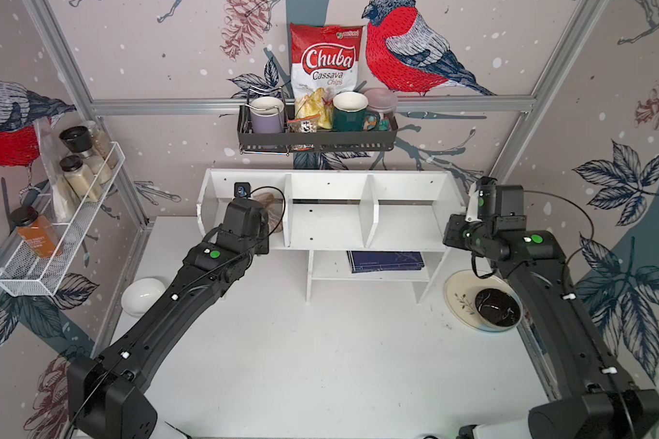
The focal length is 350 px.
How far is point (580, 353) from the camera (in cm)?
43.0
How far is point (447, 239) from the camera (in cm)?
70.4
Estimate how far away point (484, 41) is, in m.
0.86
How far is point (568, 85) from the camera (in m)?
0.88
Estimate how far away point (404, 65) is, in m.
0.91
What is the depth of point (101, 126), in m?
0.98
